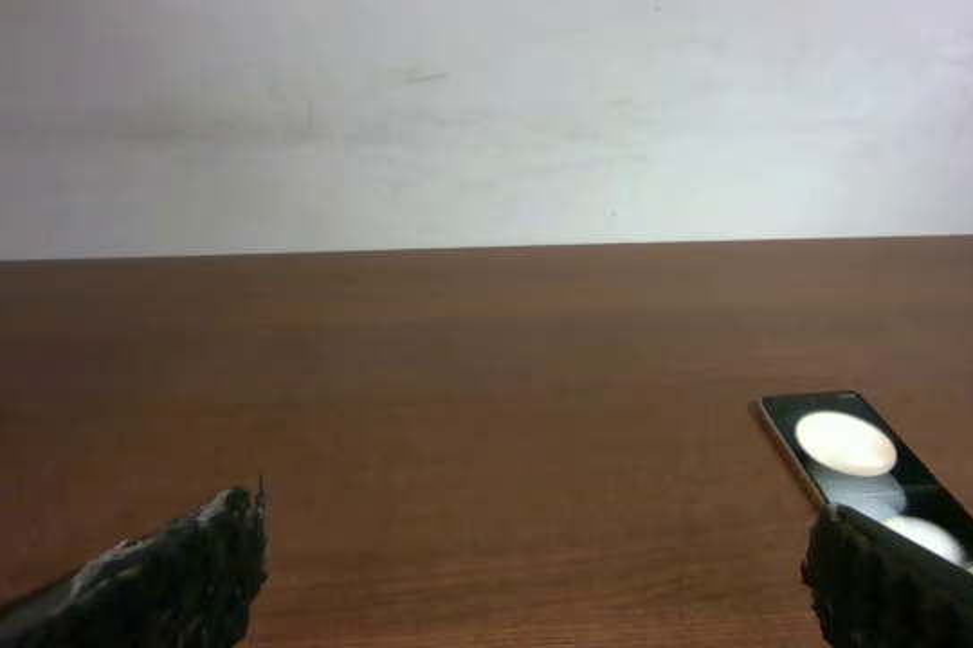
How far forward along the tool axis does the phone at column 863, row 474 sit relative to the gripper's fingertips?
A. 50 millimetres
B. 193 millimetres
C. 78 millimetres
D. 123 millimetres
B.
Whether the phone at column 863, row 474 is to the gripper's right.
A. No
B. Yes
B.
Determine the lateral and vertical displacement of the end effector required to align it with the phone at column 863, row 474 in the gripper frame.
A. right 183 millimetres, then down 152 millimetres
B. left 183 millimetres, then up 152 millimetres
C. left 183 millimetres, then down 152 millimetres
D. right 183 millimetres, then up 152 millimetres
A.
